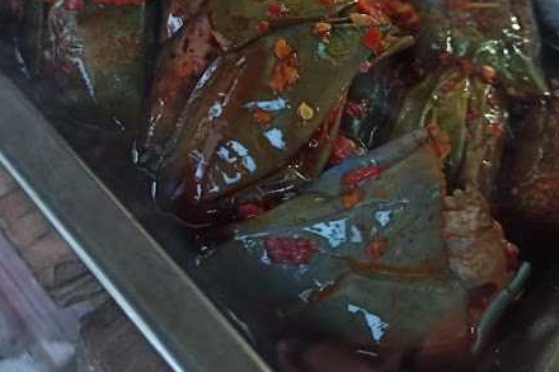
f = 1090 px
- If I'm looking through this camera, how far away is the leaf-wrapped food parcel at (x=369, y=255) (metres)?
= 0.347
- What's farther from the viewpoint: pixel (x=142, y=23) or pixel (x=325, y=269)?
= pixel (x=142, y=23)
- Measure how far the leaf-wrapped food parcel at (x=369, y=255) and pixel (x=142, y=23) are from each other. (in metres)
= 0.124
